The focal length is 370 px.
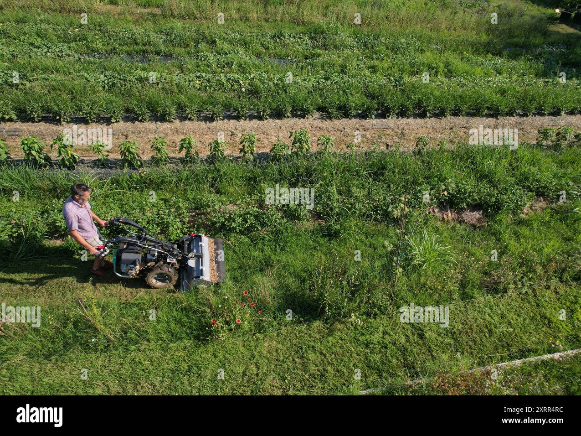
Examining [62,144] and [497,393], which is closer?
[497,393]

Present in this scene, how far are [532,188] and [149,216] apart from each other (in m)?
7.71

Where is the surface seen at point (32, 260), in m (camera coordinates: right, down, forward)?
(-4.38, 0.72, 6.33)

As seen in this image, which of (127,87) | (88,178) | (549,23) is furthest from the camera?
(549,23)

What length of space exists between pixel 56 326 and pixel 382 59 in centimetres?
1178

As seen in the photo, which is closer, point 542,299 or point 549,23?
point 542,299

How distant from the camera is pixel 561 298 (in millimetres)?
6039

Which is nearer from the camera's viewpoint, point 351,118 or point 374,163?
point 374,163

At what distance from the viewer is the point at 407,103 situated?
10.3 meters

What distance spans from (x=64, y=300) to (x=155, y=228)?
1.76 meters

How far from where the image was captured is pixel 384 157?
8.26 meters

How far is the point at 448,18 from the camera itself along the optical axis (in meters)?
15.3

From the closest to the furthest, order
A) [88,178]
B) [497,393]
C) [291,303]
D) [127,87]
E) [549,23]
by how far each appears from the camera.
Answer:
[497,393] → [291,303] → [88,178] → [127,87] → [549,23]

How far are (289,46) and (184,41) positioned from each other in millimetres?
3567

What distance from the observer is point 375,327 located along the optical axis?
553 cm

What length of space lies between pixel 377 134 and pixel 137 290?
7.00m

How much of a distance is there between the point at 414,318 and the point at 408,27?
1296 cm

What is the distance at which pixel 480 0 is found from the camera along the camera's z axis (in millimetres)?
17563

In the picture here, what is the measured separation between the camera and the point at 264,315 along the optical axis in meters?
5.51

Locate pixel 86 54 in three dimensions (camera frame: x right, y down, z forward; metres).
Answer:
(-6.48, -5.20, 11.85)

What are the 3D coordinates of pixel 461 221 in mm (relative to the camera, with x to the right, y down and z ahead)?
(3383, 76, 7370)

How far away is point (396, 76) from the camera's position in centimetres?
1145

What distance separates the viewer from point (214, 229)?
6.76 m
